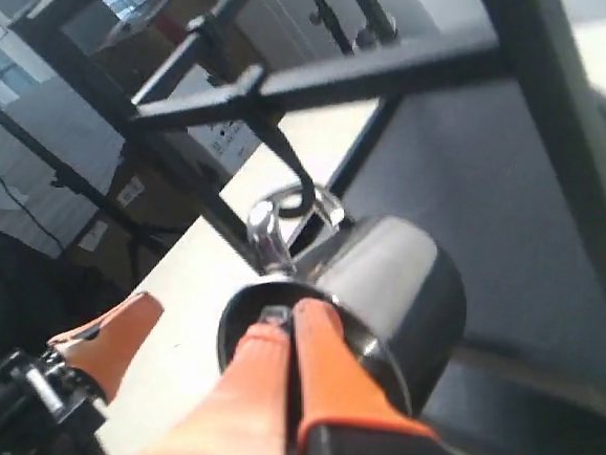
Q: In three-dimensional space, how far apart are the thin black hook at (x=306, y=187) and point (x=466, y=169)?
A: Roughly 15.2 cm
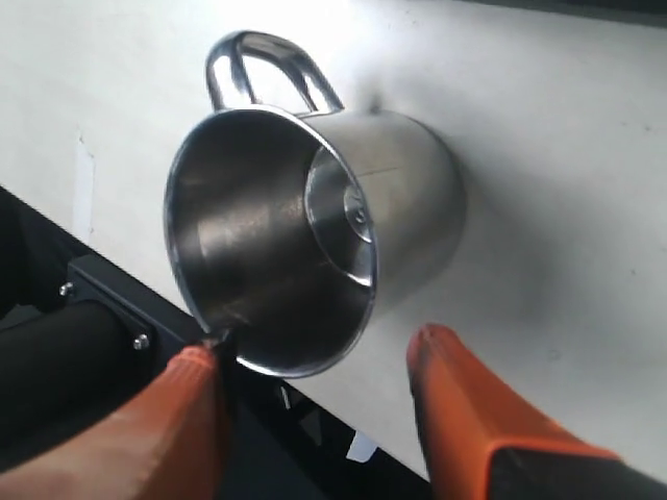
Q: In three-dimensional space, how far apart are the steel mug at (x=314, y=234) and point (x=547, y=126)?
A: Roughly 11.2 cm
